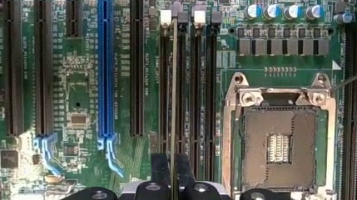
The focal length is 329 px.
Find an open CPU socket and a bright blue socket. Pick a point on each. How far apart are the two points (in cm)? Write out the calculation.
Open CPU socket: pixel (282, 142), depth: about 21.9 cm
Bright blue socket: pixel (104, 72), depth: about 20.8 cm
Offset in the image plane: about 12.7 cm
Depth offset = 21.9 - 20.8 = 1.1 cm
Distance = sqrt(offset in the image plane^2 + depth offset^2) = sqrt(12.7^2 + 1.1^2) = 12.7 cm
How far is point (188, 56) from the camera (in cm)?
21.6
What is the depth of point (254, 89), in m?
0.213
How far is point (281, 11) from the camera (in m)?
0.216
